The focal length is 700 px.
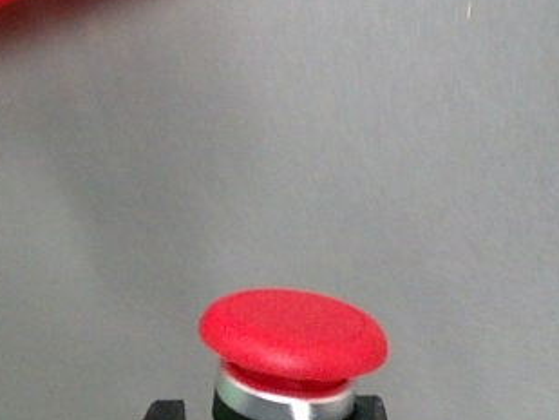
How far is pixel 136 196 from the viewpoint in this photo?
27.2cm

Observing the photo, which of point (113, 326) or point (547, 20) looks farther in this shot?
point (113, 326)

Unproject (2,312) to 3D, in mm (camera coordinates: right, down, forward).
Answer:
(-109, 40, 281)

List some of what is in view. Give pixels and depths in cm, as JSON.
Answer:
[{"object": "red button", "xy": [292, 332], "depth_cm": 13.9}]

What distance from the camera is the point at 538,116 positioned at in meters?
0.255

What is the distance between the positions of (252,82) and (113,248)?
84 millimetres

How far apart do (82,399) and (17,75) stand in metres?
0.129

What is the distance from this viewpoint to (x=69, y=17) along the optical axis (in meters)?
0.269

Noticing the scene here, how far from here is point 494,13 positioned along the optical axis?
9.99 inches

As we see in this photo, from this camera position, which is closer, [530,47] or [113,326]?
[530,47]

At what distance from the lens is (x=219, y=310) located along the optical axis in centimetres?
15.0

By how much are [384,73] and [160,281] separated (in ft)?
0.383

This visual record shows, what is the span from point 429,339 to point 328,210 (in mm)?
62

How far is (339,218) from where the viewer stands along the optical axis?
26.5 cm

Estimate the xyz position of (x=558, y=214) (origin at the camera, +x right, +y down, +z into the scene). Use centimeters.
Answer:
(10.4, 0.2, 25.7)

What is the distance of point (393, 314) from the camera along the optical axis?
0.873 feet

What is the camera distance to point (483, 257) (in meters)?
0.261
